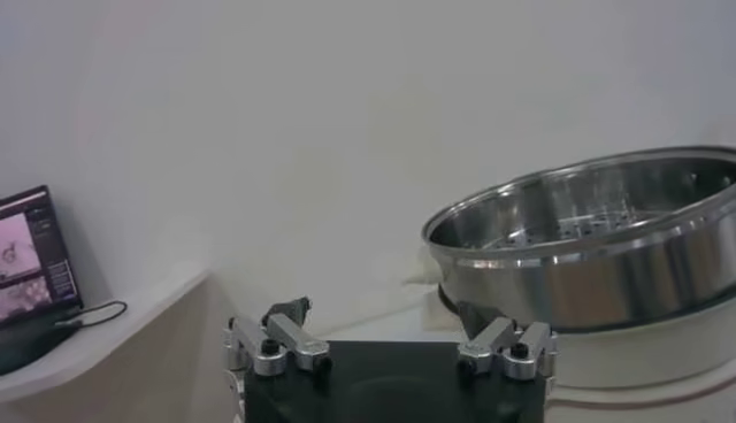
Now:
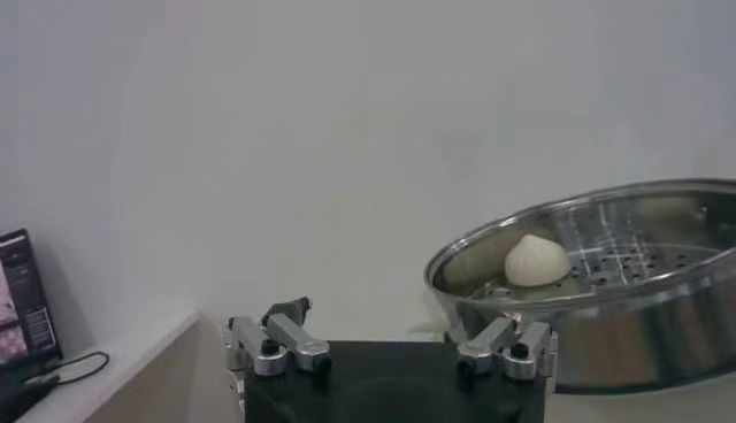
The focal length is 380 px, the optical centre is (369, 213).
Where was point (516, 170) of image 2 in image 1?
[519, 141]
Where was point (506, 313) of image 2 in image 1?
[495, 263]
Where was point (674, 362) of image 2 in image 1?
[644, 303]
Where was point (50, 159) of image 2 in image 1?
[67, 118]
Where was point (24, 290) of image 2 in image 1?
[47, 243]
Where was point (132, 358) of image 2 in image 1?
[149, 306]
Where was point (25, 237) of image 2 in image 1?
[46, 193]
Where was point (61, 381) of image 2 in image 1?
[84, 324]
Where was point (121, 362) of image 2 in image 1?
[135, 312]
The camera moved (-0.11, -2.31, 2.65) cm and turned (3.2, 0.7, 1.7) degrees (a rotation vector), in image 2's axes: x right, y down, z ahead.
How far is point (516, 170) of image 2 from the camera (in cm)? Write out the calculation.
In image 1: (519, 141)
Lens distortion: small
Corrected for the turn = (519, 141) rotated by (-3.2, -0.7, -1.7) degrees = (510, 159)
Disparity in y = 159 - 170 = -11 px
Pixels from centre = 159 - 213 = -54 px
Depth = (focal length · move down - pixels from centre · move ahead) / disparity = (380 · (-2.31) - (-54) · 2.65) / (-11) = (-877.8 - (-143.1)) / (-11) = -734.7 / (-11) = 66.8 cm
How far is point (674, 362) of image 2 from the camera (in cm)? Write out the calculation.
In image 1: (644, 303)
Lens distortion: small
Corrected for the turn = (644, 303) rotated by (-3.2, -0.7, -1.7) degrees = (644, 317)
Disparity in y = 317 - 362 = -45 px
Pixels from centre = 317 - 213 = 104 px
Depth = (focal length · move down - pixels from centre · move ahead) / disparity = (380 · (-2.31) - 104 · 2.65) / (-45) = (-877.8 - 275.6) / (-45) = -1153.4 / (-45) = 25.6 cm
